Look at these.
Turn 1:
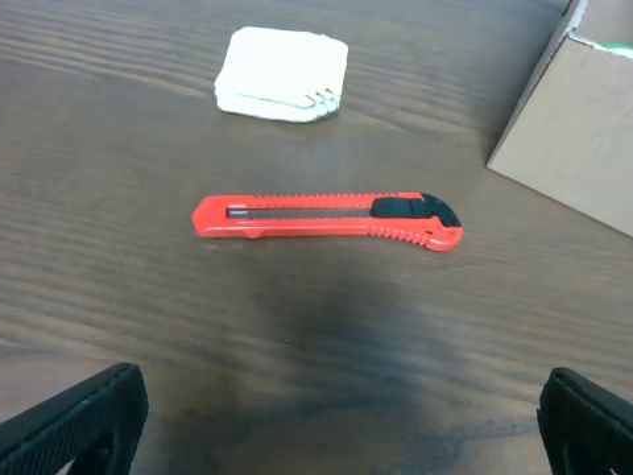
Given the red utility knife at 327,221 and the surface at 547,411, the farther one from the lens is the red utility knife at 327,221.
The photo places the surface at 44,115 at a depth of 27 cm.
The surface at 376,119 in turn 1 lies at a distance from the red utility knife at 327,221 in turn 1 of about 10 cm.
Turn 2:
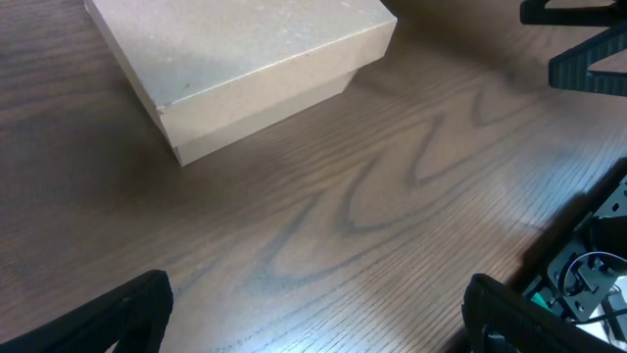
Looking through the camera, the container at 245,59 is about 21 cm away.
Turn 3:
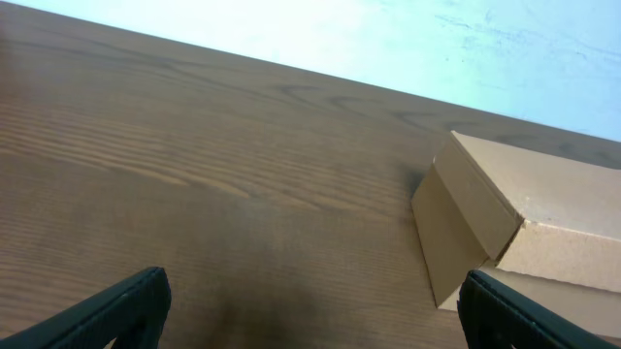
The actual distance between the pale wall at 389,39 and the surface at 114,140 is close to 46 cm.
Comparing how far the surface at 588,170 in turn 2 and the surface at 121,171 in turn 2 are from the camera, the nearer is the surface at 121,171 in turn 2.
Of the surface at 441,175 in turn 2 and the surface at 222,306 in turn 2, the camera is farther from the surface at 441,175 in turn 2.
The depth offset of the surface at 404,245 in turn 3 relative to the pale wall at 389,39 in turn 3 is -24 cm.
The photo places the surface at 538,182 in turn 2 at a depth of 42 cm.
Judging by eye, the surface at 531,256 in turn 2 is 38 cm from the camera.
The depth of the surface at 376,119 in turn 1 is 30 cm.
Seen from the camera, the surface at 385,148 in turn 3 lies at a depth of 45 cm.
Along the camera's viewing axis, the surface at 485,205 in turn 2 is 38 cm out.
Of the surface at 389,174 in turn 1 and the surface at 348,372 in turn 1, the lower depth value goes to the surface at 348,372 in turn 1.
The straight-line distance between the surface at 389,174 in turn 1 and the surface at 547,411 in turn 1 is 19 cm.
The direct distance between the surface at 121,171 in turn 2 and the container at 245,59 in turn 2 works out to 16 cm.
